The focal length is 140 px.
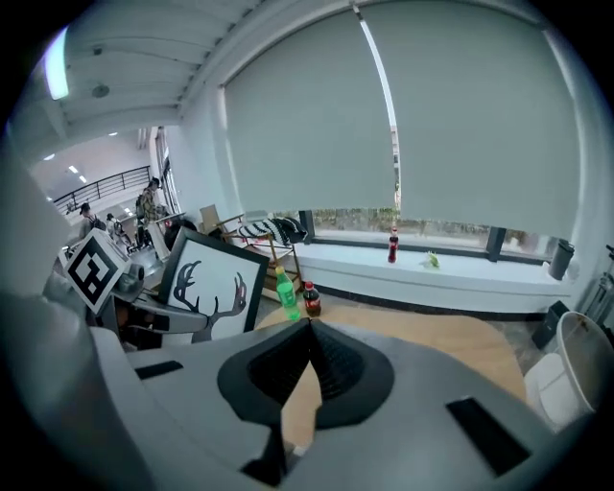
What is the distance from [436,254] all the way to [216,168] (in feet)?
8.962

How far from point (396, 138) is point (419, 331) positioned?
1.221m

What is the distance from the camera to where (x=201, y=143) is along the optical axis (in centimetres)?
158.0

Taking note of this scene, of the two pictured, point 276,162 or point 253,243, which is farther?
point 253,243

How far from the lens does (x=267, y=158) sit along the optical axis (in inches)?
56.21

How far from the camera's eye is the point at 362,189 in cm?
111.8

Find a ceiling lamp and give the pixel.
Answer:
[56,62]

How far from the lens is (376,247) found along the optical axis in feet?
4.466

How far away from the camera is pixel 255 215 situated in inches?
49.34

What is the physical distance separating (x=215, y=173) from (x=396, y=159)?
2146 mm

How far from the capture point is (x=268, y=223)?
1.157m

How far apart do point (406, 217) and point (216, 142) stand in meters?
2.361

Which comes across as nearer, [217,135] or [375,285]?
[375,285]

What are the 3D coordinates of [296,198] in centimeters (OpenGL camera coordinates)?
(-11.7, 50.5, -147.6)

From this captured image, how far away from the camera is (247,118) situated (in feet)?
4.259

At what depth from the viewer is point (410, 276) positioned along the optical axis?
976 mm

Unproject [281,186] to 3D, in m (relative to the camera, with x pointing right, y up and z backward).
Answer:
(-0.291, 0.663, -1.502)

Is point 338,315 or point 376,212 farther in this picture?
point 376,212
